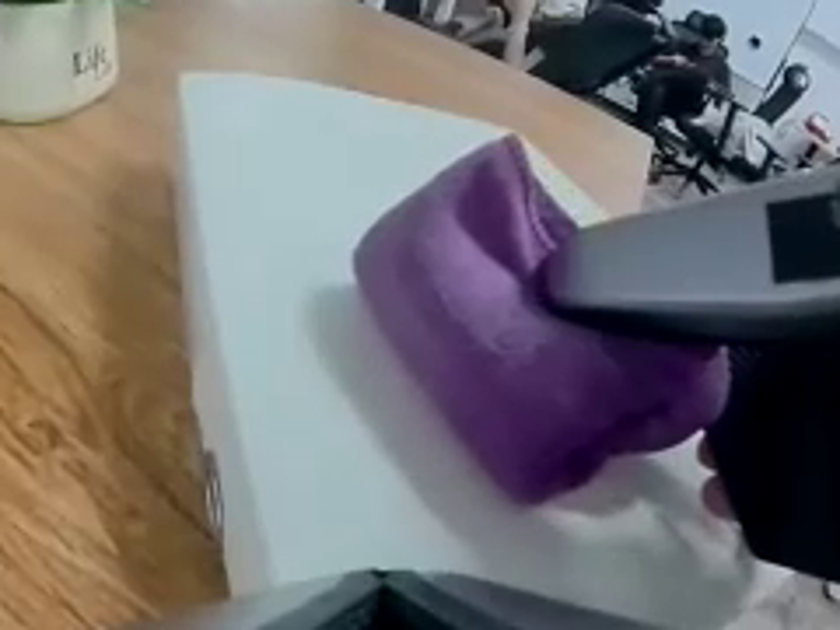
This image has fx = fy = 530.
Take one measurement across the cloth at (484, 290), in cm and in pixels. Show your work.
Physical size ≈ 9.4 cm
Edge pixels: (400, 203), (640, 453)
Size in the image = sqrt((640 - 400)^2 + (453 - 203)^2) = 347 px
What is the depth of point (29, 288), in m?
0.22
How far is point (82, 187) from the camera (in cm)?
27.9
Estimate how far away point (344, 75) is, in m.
0.55
